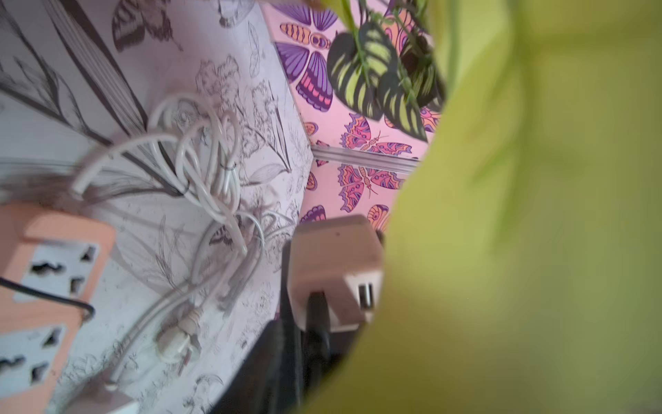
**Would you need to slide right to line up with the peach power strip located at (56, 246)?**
no

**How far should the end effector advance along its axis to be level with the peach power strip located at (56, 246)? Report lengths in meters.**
0.049 m

